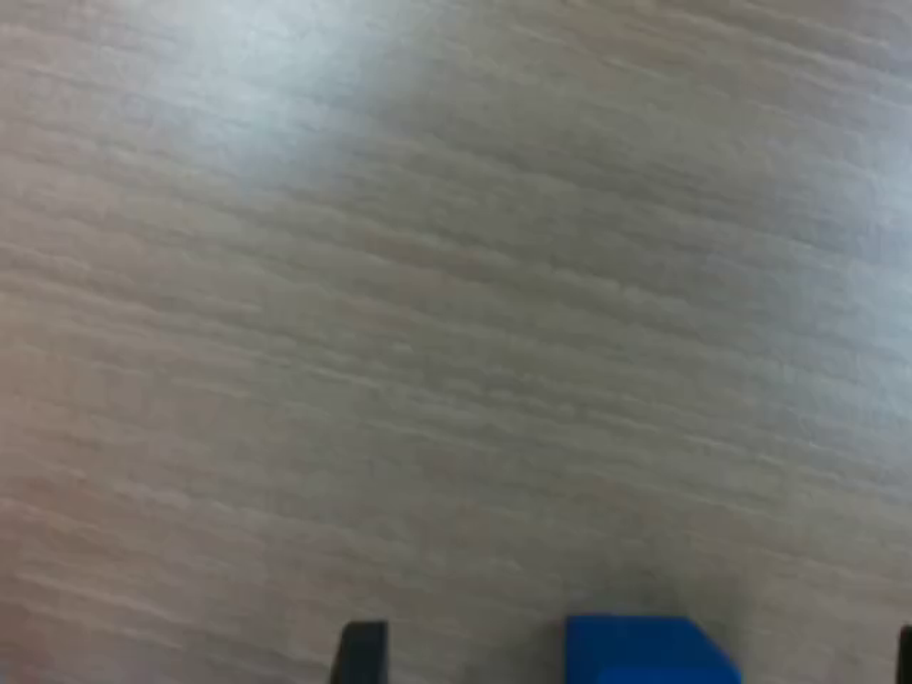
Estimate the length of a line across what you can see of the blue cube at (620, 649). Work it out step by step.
Real span ≈ 2.8 cm
Edge pixels: (566, 649), (718, 649)
Span in pixels = 718 − 566 = 152 px
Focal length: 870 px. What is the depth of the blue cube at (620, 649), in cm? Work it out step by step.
Distance = focal length × real span ÷ span in pixels = 870 × 2.8 ÷ 152 = 16.0 cm
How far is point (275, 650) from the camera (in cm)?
17.0
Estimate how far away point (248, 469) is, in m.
0.168
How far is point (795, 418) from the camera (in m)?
0.174
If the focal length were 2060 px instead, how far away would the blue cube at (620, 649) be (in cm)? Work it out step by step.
Distance = focal length × real span ÷ span in pixels = 2060 × 2.8 ÷ 152 = 37.9 cm
